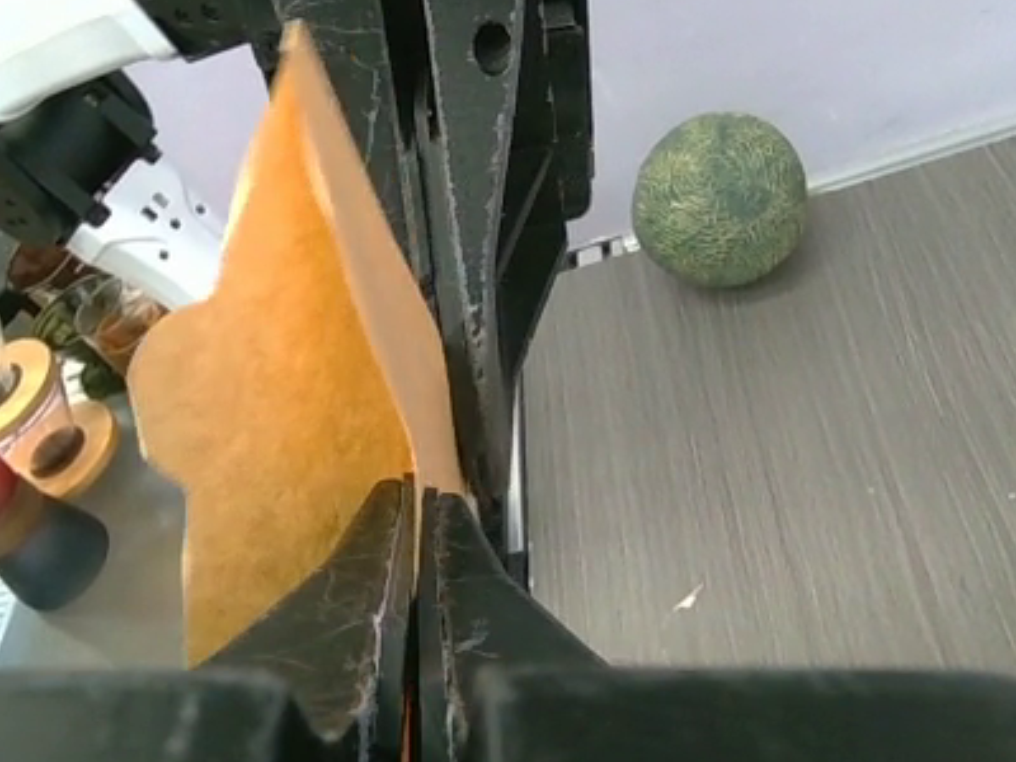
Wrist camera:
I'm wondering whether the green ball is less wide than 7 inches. yes
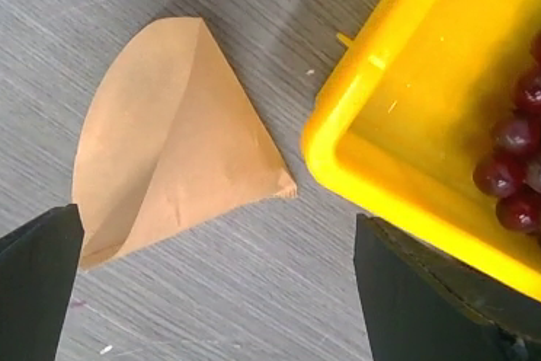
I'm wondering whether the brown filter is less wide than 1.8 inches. no
